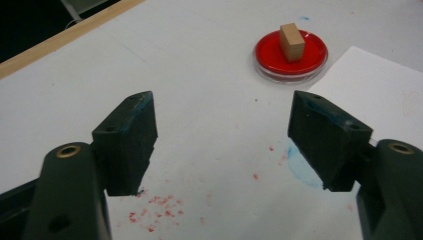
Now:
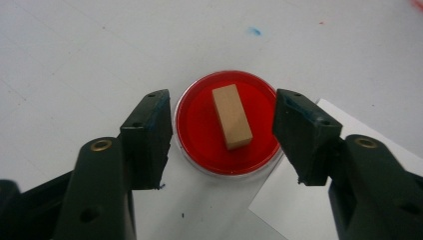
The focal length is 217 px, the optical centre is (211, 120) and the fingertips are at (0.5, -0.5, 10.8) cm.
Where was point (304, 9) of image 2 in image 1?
[340, 7]
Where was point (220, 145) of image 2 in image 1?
[283, 60]
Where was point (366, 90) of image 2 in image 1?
[387, 43]
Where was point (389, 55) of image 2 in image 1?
[404, 26]
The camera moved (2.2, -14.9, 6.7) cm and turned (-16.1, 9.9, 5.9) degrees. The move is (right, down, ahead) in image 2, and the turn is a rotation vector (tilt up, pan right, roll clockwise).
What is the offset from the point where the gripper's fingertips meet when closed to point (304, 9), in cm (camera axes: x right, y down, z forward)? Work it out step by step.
Match in image 1: (340, 7)
Lens distortion: small
Corrected for the turn = (340, 7) rotated by (16.1, -9.9, -5.9) degrees = (298, -84)
Shift in y = -84 - 9 = -93 px
Pixels from centre = -84 - 120 = -204 px
Depth = (focal length * move down - pixels from centre * move ahead) / shift = (217 * (-14.9) - (-204) * 6.7) / (-93) = (-3233.3 - (-1366.8)) / (-93) = -1866.5 / (-93) = 20.1 cm
Right of the camera = (x - centre x) * depth / focal length = (304 - 211) * 20.1 / 217 = 8.6 cm
Down from the camera = (y - centre y) * depth / focal length = (9 - 120) * 20.1 / 217 = -10.3 cm
From the fingertips = (right, down, depth) - fingertips = (8.6, -10.3, 20.1) - (0.5, -0.5, 10.8) = (8.1, -9.8, 9.3) cm
Would closing now pinch that exact spot? no
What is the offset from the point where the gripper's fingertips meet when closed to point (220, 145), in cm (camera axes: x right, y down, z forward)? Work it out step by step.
Match in image 1: (283, 60)
Lens distortion: small
Corrected for the turn = (283, 60) rotated by (16.1, -9.9, -5.9) degrees = (239, -15)
Shift in y = -15 - 145 = -160 px
Pixels from centre = -15 - 120 = -135 px
Depth = (focal length * move down - pixels from centre * move ahead) / shift = (217 * (-14.9) - (-135) * 6.7) / (-160) = (-3233.3 - (-904.5)) / (-160) = -2328.8 / (-160) = 14.6 cm
Right of the camera = (x - centre x) * depth / focal length = (220 - 211) * 14.6 / 217 = 0.6 cm
Down from the camera = (y - centre y) * depth / focal length = (145 - 120) * 14.6 / 217 = 1.7 cm
From the fingertips = (right, down, depth) - fingertips = (0.6, 1.7, 14.6) - (0.5, -0.5, 10.8) = (0.1, 2.2, 3.8) cm
Would closing now pinch that exact spot? no
